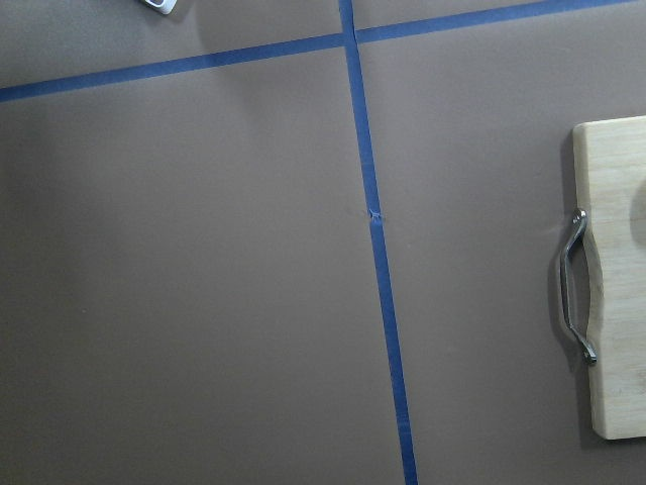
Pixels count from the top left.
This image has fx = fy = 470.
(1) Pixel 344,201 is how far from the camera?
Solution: Around 14.2 inches.
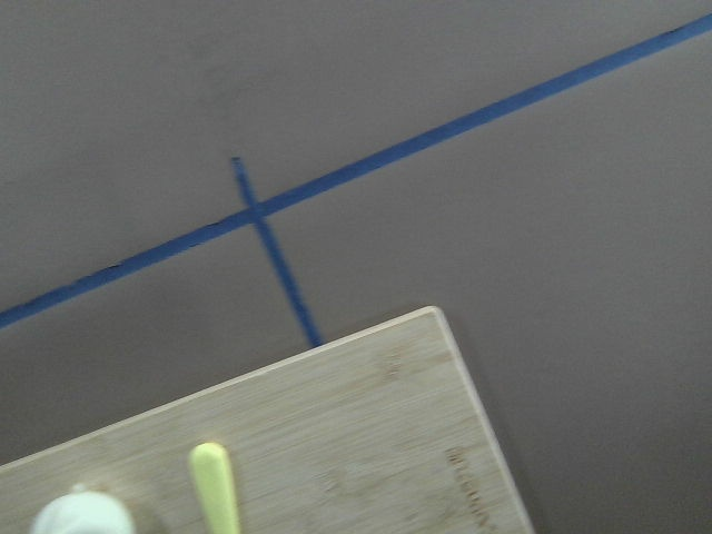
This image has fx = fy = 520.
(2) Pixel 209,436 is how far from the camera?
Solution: Around 12.8 inches.
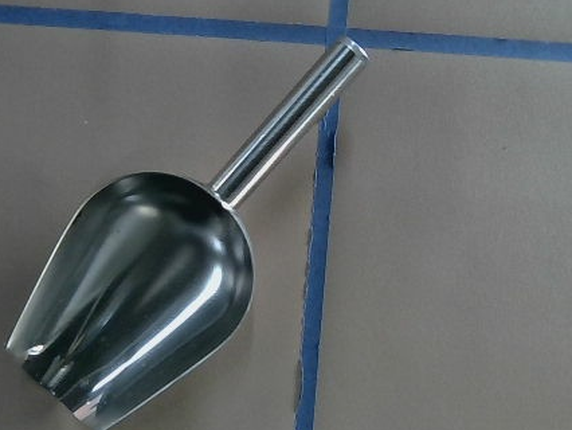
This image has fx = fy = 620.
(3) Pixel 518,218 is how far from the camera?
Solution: Around 13.6 inches.
